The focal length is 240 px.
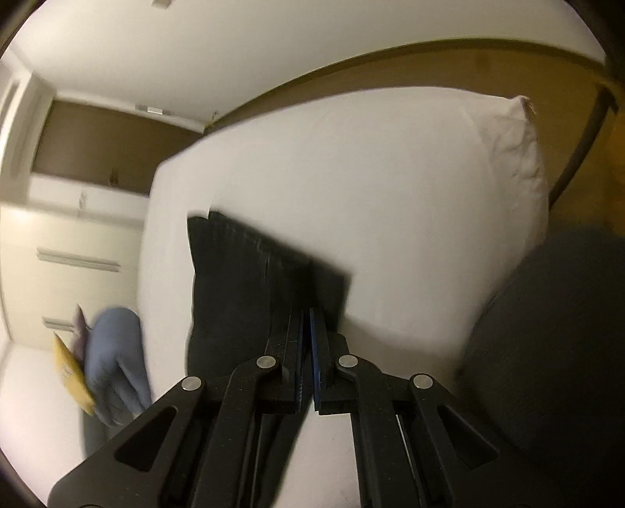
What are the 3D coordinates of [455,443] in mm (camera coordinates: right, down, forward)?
(47, 58, 49)

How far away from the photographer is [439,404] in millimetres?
57

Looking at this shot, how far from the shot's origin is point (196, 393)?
0.063 m

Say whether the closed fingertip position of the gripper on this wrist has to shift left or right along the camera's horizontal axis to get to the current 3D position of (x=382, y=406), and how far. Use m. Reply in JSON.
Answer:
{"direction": "right", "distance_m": 0.021}

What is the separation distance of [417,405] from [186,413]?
0.228 ft

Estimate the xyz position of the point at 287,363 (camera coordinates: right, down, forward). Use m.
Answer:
(-0.007, 0.038, 0.083)

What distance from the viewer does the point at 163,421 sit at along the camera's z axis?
0.052 meters

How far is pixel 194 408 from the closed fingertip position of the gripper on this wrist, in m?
0.081

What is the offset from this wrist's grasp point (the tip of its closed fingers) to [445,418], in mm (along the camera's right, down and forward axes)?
(42, 13, -75)

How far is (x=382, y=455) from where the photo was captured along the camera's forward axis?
0.041 metres

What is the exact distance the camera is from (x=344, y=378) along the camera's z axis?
76 millimetres

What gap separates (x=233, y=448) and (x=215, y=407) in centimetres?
2.5

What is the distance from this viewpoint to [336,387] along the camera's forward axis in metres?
0.073

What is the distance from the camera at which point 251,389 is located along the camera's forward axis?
66 mm

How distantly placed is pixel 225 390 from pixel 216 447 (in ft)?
0.090

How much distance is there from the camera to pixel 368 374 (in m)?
0.072

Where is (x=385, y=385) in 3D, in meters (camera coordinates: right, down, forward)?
(0.025, 0.040, 0.066)

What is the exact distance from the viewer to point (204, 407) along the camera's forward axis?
63 millimetres

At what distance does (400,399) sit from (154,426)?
0.257 ft

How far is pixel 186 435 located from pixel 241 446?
1.8cm

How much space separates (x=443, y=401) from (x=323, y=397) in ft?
0.129
